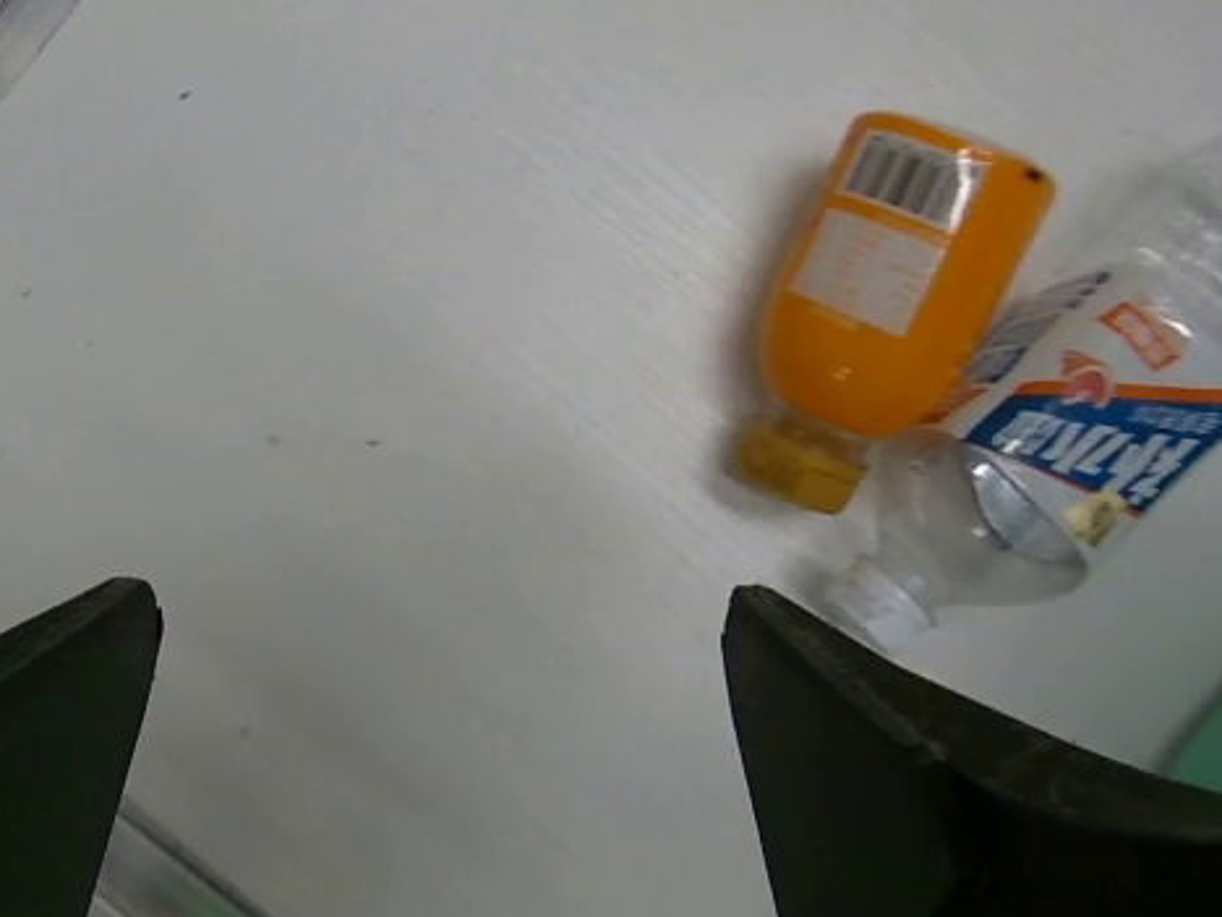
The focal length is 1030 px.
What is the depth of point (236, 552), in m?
0.36
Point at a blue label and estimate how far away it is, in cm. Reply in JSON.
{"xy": [1126, 448], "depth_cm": 29.1}
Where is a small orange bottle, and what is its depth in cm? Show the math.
Location: (899, 270)
Edge pixels: (790, 498), (963, 138)
Apparent size = sqrt((963 - 790)**2 + (498 - 138)**2) = 399 px
Actual size ~ 11.3 cm
Depth = focal length * actual size / apparent size = 1030 * 11.3 / 399 = 29.2 cm
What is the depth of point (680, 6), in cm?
35.3
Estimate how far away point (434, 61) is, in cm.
35.7
